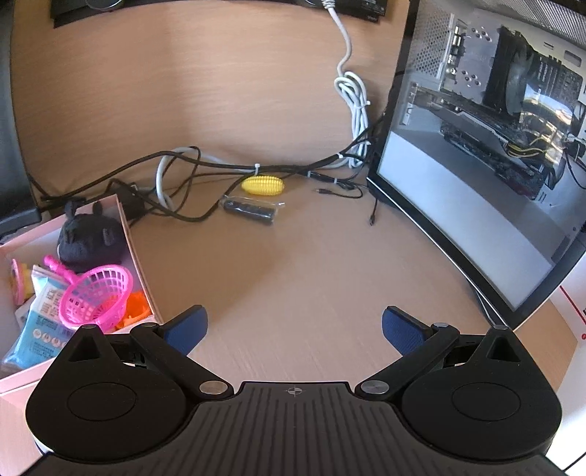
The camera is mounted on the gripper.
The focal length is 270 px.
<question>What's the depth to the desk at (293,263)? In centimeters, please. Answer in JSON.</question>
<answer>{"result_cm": 33.7}</answer>
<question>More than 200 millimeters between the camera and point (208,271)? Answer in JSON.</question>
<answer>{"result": true}</answer>
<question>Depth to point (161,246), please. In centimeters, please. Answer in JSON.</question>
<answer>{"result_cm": 32.8}</answer>
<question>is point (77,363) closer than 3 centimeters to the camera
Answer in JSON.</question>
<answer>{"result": false}</answer>
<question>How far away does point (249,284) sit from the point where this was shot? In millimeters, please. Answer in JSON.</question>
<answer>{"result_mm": 306}</answer>
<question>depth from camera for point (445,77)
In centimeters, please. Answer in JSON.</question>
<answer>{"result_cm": 28.4}</answer>
